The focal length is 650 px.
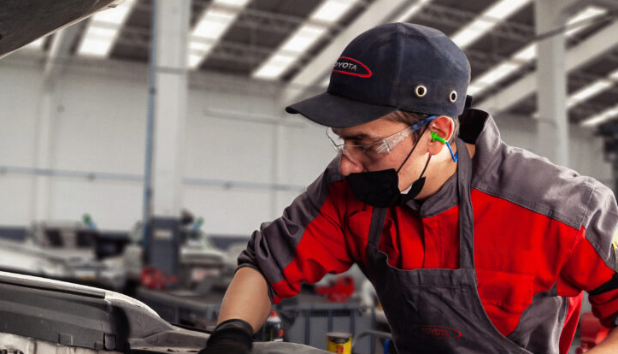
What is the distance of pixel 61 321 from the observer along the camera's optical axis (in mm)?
1627

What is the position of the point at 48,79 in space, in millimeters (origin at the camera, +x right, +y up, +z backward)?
(-5964, 2244, -14299)

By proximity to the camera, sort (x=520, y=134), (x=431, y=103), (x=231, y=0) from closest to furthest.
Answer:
(x=431, y=103) < (x=231, y=0) < (x=520, y=134)

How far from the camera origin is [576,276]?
1497 millimetres

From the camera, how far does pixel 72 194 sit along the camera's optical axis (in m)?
14.8

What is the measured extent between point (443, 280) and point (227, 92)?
50.7ft

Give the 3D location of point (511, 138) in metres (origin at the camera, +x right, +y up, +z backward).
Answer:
(5.67, 1.10, -19.18)

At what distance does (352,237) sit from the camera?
177cm

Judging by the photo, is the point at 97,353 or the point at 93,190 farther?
the point at 93,190

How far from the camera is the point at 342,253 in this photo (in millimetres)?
1795

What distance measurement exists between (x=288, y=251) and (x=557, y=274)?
0.64 metres

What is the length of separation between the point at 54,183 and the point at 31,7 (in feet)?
47.6

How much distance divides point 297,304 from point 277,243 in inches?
114

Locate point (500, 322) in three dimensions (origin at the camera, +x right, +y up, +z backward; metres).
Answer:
(0.44, -0.34, -1.56)

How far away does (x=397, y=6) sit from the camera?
10.7 meters

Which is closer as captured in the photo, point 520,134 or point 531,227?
point 531,227

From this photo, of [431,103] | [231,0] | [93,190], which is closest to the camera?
[431,103]

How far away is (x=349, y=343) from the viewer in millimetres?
2056

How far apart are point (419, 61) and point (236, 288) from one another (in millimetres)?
717

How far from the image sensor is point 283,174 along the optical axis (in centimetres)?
1707

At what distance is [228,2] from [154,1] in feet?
15.6

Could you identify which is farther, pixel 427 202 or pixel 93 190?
pixel 93 190

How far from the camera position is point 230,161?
54.1 feet
